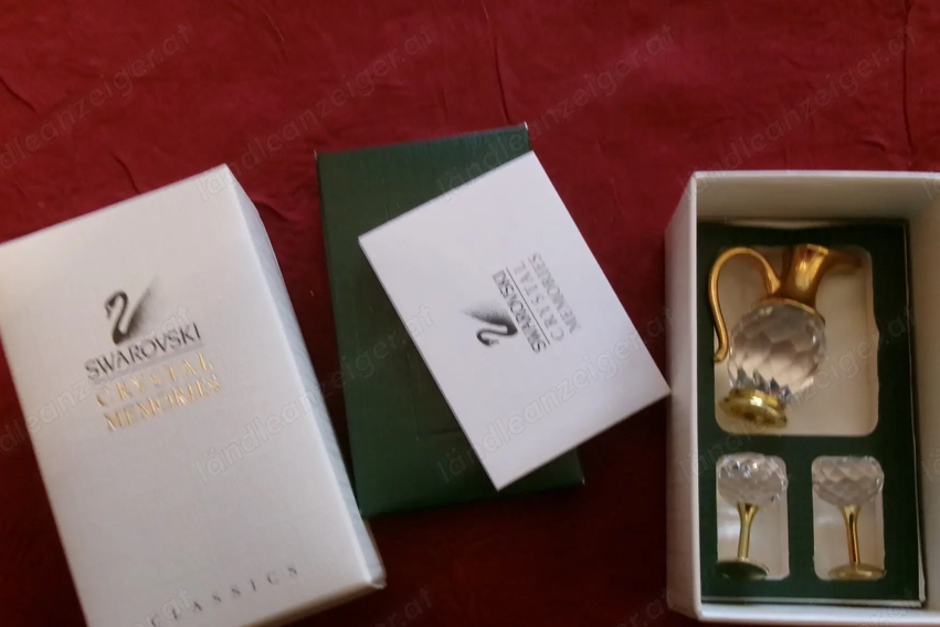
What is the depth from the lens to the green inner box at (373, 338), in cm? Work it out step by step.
Edges: (422, 139), (476, 501)
True span across the line of sight ≈ 9.5 cm
Apparent span = √((476 − 422)² + (501 − 139)²) = 366 px
Focal length ≈ 890 px
Depth = focal length × true span / apparent span = 890 × 9.5 / 366 = 23.1 cm
